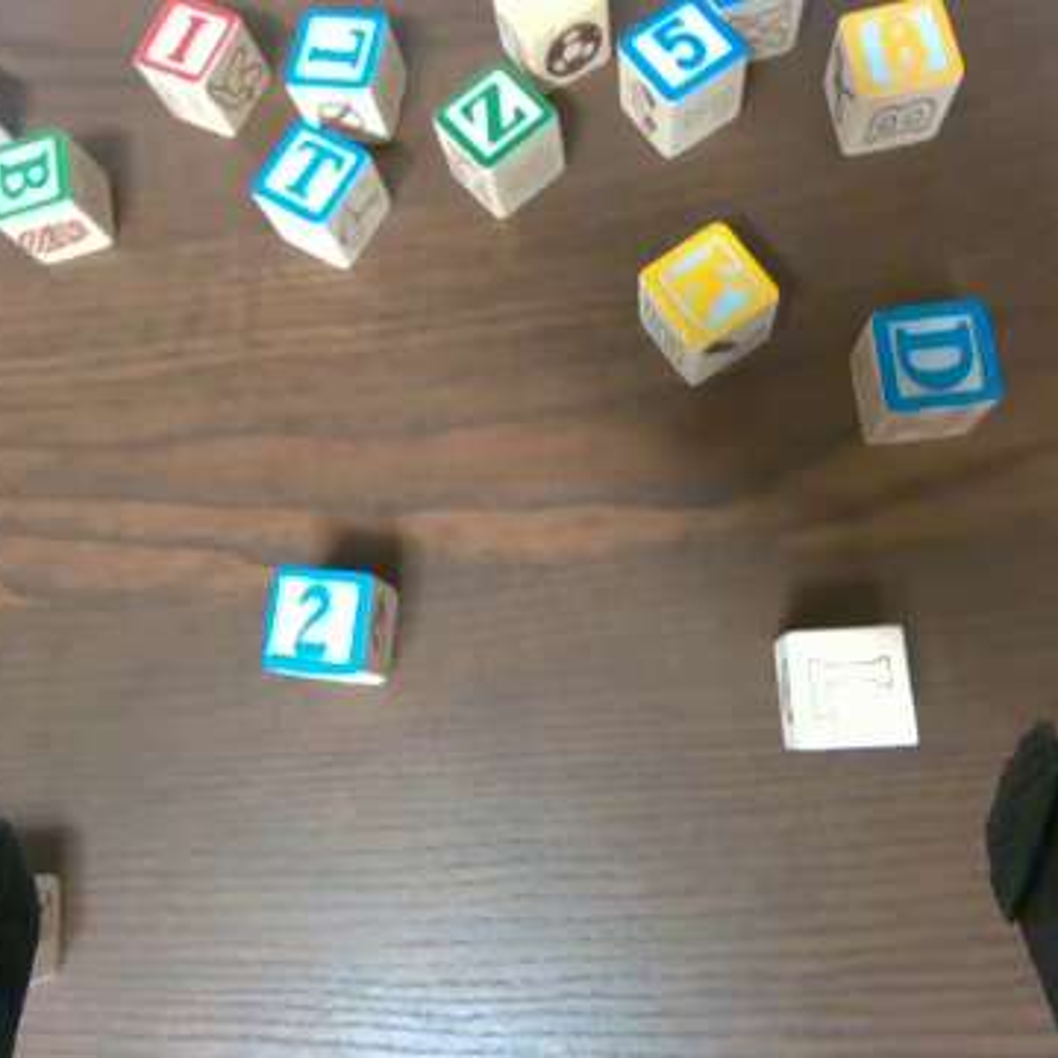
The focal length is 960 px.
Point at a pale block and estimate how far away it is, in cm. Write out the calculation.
Position in the image: (844, 695)
Edges: (780, 694), (909, 684)
Size in the image = √((909 − 780)² + (694 − 684)²) = 129 px
Real size ≈ 3.2 cm
Distance = focal length × real size / size in the image = 960 × 3.2 / 129 = 23.8 cm
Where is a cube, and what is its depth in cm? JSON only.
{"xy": [891, 77], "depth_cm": 28.0}
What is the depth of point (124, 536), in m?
0.321
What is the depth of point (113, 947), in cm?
29.1
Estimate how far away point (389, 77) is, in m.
0.324
